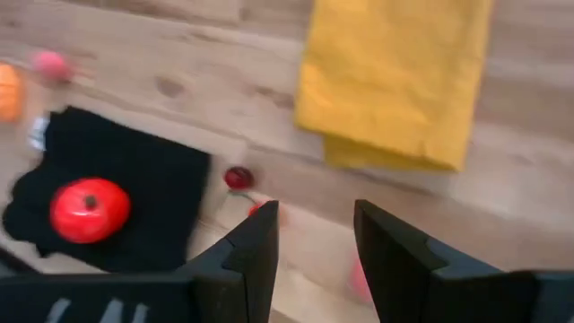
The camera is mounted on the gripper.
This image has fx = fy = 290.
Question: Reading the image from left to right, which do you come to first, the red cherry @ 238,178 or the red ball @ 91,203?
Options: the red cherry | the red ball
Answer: the red ball

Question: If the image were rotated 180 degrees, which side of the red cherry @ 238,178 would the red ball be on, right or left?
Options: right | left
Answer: right

